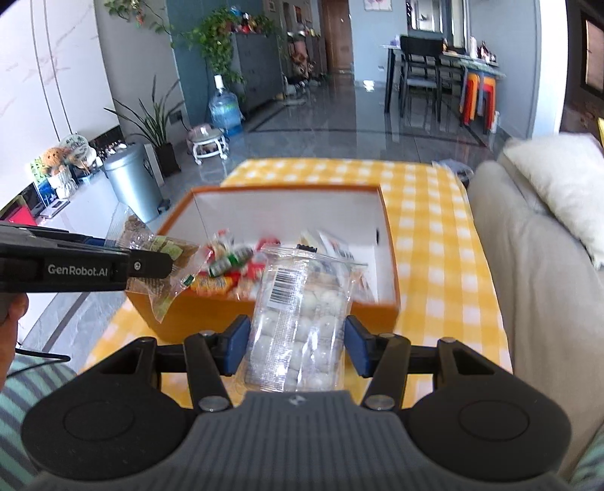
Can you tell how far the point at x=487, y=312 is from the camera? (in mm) 321 millimetres
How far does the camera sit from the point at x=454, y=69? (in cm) 234.9 centimetres
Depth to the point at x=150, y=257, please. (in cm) 16.8 centimetres
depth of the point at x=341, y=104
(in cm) 287.1 centimetres
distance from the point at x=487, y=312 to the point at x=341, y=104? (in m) 3.121 metres
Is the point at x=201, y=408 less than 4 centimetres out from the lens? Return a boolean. False
